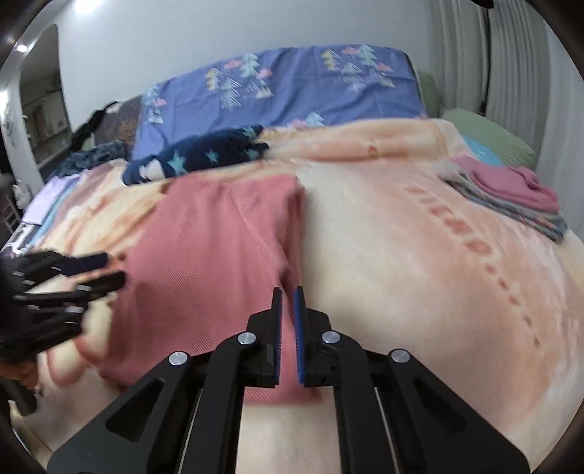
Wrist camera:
**Question:** From the viewpoint of this shot, is the spot at (x=262, y=259) under 100mm away? Answer yes or no.
**Answer:** no

**Question:** From the viewpoint of this shot, is the spot at (x=311, y=283) under 320mm away? Answer yes or no.
**Answer:** yes

**Question:** From the viewpoint of this shot, is the spot at (x=283, y=234) under 300mm away? Answer yes or no.
**Answer:** yes

**Question:** From the viewpoint of this shot, is the spot at (x=412, y=334) under 300mm away? Answer yes or no.
**Answer:** yes

**Question:** From the viewpoint of this shot, is the spot at (x=184, y=296) under 70mm away? Answer yes or no.
**Answer:** no

**Question:** From the viewpoint of this shot, is the spot at (x=412, y=133) under 1000mm away? Answer yes or no.
**Answer:** yes

**Question:** Depth reading at the spot at (x=185, y=57) (mm)? Number only.
**Answer:** 873

